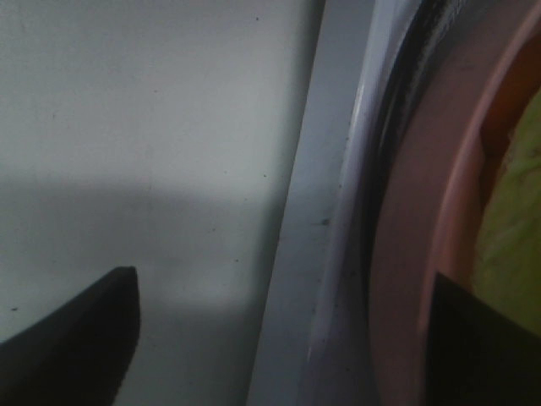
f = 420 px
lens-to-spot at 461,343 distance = 9.0 cm
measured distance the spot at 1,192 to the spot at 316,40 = 13.1 cm
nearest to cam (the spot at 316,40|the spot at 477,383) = the spot at 477,383
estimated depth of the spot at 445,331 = 9.7 cm
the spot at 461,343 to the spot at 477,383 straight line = 0.8 cm
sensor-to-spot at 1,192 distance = 13.3 cm
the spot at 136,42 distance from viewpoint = 14.6 cm
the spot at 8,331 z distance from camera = 13.9 cm
